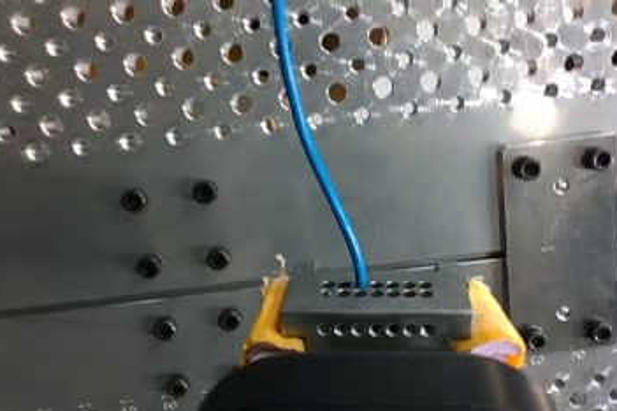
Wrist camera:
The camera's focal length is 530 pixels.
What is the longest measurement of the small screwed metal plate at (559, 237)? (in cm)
10.0
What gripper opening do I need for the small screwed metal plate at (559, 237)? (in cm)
5.1
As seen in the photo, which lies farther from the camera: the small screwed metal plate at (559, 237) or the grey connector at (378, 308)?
small screwed metal plate
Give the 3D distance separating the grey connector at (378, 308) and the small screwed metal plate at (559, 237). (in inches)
6.1
